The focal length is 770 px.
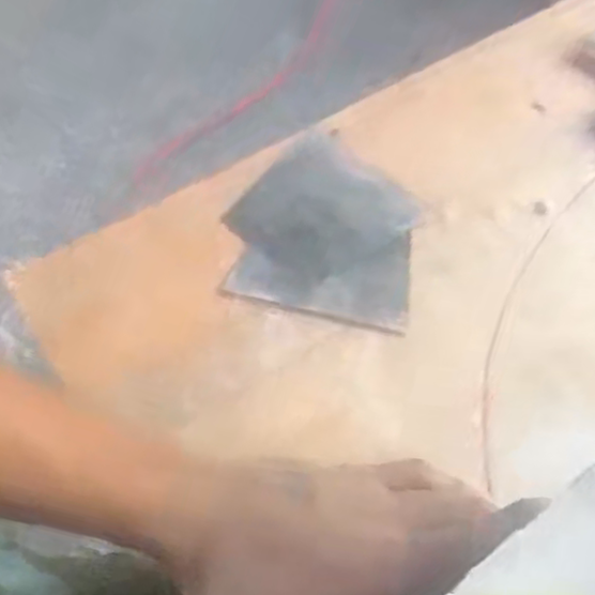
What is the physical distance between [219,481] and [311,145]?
252mm

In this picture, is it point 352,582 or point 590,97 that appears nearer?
point 352,582

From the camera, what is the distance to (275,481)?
332 mm

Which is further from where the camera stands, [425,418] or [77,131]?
[77,131]

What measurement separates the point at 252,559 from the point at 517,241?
261 millimetres

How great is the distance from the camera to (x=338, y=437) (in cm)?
39.0

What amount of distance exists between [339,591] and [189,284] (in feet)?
0.69

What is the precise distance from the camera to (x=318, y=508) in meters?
0.32

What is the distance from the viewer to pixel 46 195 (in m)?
1.72

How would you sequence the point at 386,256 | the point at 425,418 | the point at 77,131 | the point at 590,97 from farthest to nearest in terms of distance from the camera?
the point at 77,131 → the point at 590,97 → the point at 386,256 → the point at 425,418

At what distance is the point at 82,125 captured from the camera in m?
1.73

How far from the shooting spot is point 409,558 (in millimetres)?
301

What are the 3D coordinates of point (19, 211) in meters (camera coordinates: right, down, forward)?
(-0.634, -0.197, 1.726)

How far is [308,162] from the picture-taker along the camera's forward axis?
489 millimetres

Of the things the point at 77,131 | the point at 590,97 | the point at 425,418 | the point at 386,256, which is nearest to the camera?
the point at 425,418

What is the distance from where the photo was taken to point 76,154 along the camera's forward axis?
1.72 meters

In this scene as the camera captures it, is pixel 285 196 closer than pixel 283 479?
No

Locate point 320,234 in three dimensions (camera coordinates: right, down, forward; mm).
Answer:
(13, -37, 453)

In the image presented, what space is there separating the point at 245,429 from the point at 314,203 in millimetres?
150

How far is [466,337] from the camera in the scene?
1.420 feet

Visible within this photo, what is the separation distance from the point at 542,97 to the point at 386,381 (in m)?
0.24

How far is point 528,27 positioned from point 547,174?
147 mm

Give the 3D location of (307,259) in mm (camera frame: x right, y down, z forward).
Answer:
(6, -22, 445)
